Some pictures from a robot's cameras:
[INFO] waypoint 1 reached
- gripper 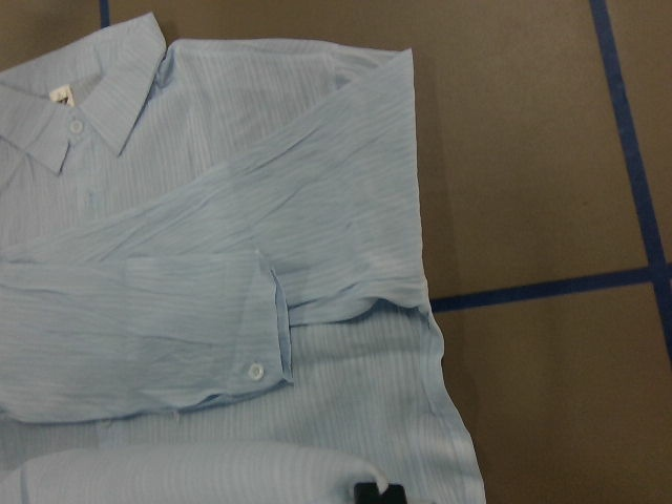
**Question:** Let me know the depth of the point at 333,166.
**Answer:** 37.0 cm

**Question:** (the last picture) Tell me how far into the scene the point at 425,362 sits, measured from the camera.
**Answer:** 33.4 cm

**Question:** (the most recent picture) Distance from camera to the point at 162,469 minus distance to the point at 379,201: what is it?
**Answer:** -14.5 cm

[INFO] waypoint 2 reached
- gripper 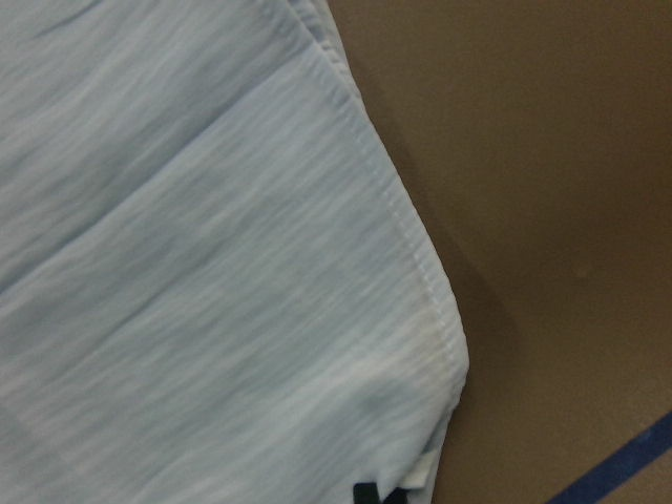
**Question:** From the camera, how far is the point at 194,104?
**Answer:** 15.7 cm

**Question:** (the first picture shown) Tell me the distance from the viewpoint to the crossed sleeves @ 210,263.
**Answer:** 38.9 cm

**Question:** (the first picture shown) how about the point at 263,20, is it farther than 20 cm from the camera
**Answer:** Yes

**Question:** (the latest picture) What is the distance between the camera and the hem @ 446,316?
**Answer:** 15.5 cm

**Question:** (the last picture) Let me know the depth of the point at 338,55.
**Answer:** 15.8 cm

